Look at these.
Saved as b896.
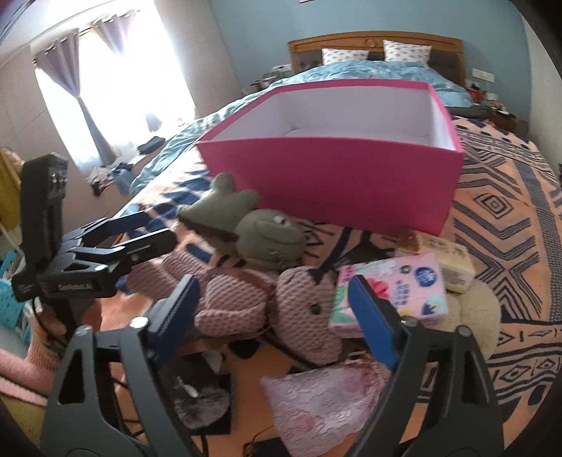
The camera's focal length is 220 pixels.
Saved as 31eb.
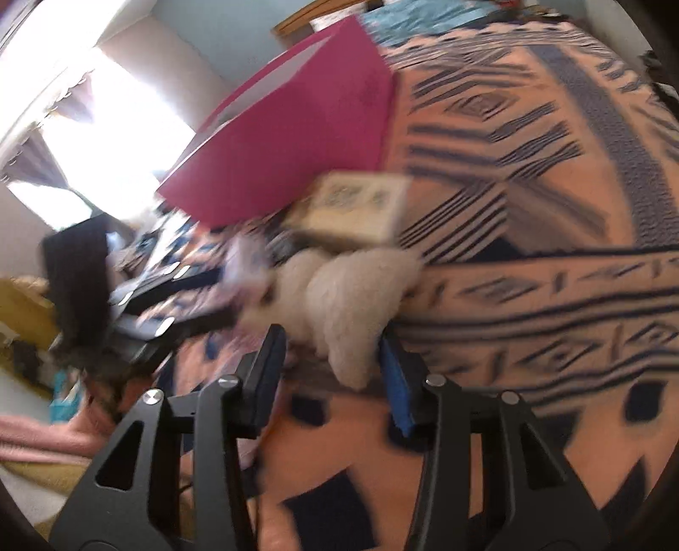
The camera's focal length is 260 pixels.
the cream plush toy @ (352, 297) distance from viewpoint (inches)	4.3
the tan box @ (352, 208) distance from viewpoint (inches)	6.1
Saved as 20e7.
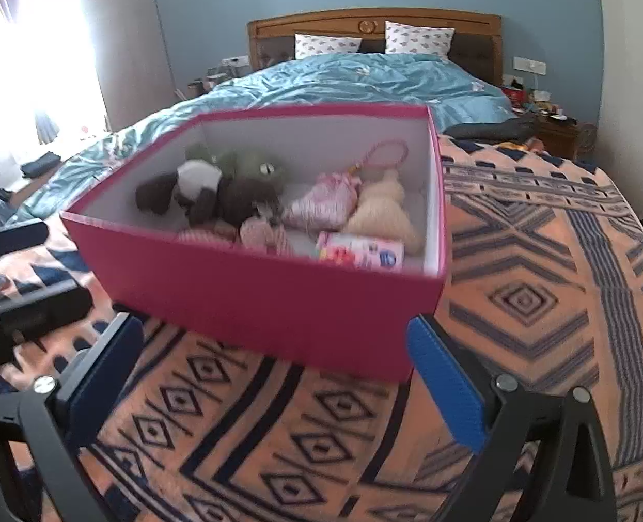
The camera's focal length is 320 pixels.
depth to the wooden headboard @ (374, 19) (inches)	60.0
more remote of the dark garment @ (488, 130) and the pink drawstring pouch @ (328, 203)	dark garment
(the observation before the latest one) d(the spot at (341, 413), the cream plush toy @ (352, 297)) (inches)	2.7
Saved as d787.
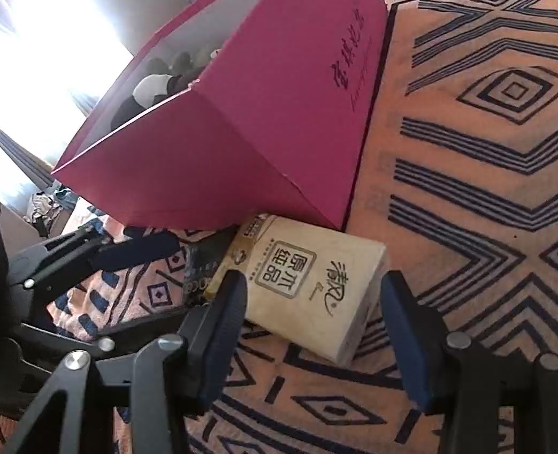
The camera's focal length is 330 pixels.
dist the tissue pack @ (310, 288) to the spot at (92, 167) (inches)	6.8
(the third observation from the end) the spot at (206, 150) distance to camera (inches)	7.7
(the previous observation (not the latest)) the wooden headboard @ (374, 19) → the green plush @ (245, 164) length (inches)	73.1
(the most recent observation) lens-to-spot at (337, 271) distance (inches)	5.0
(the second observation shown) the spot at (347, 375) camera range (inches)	4.1
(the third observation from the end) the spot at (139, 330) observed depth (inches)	5.3
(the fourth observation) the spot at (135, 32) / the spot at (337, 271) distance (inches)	106.7
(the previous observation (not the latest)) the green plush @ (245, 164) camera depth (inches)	13.0
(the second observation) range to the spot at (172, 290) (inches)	8.2
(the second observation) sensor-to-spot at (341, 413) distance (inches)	5.0
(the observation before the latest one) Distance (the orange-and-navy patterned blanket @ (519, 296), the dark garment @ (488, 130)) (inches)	22.5
